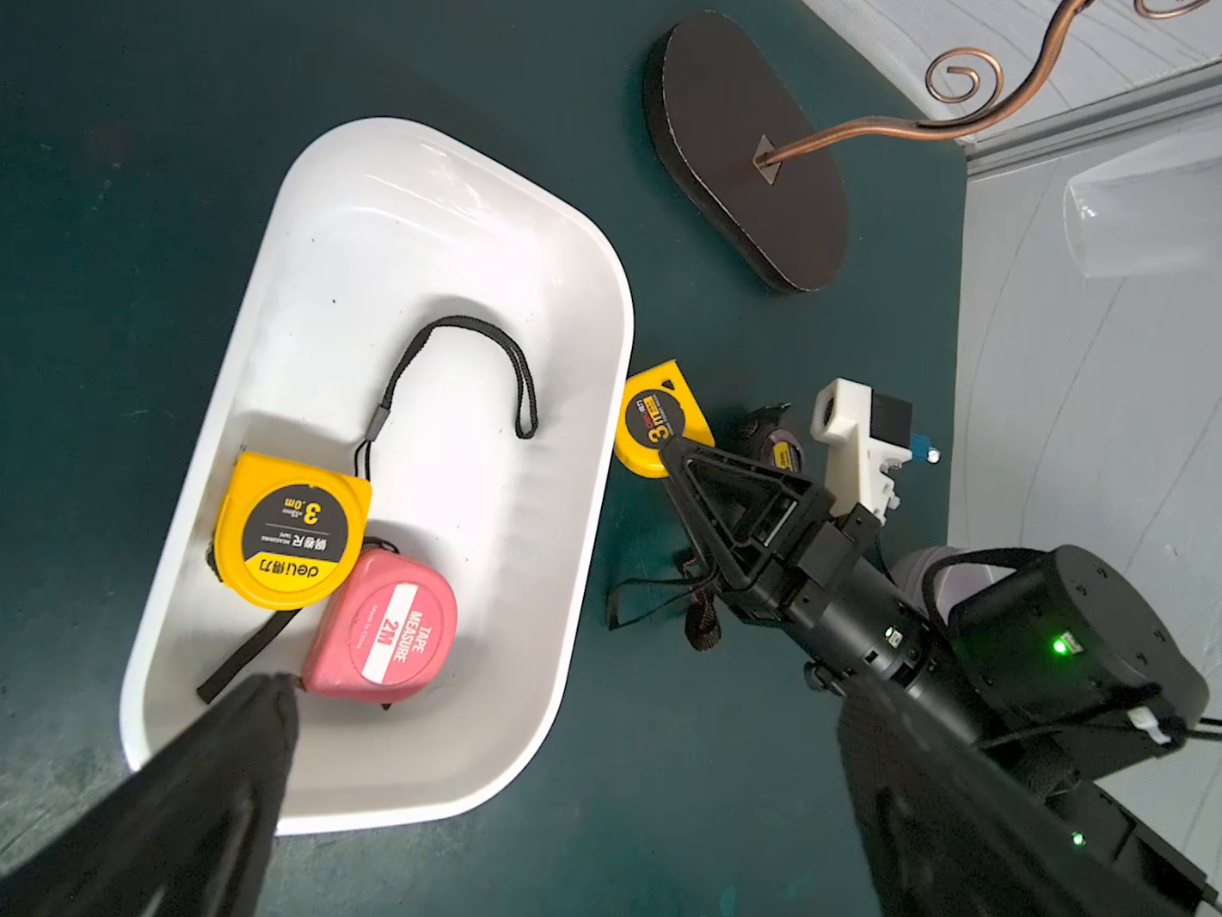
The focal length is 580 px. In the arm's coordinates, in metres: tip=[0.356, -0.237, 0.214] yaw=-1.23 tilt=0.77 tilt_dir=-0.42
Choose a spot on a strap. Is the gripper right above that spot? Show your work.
Strap: at (450, 322)
Going straight down, the gripper lands at: (337, 543)
Gap right in the picture ≈ 0.056 m
Gap up in the picture ≈ 0.094 m
Picture right, in the arm's axes = (cos(yaw), sin(yaw)) = (cos(-1.23), sin(-1.23)) = (0.334, -0.942)
Picture up, in the arm's axes = (-sin(yaw), cos(yaw)) = (0.942, 0.334)
Move = gap right * picture right + gap up * picture up = 0.056 * (0.334, -0.942) + 0.094 * (0.942, 0.334) = (0.107, -0.021) m
Goal = tip + move = (0.356, -0.237) + (0.107, -0.021) = (0.463, -0.258) m
Distance to move = sqrt(0.107^2 + (-0.021)^2) = 0.109 m
Lined up (within 0.02 m)? 0.109 >= 0.02, so no
